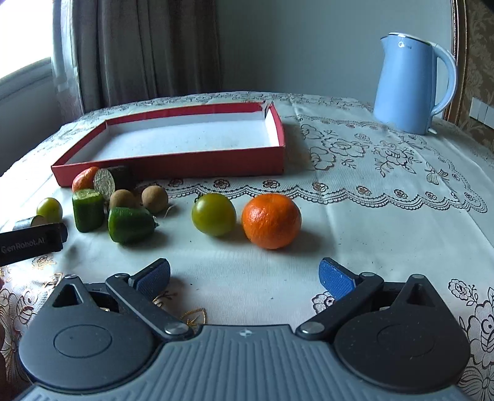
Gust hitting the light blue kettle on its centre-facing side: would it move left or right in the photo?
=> right
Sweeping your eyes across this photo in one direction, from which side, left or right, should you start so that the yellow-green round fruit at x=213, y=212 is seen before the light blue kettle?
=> left
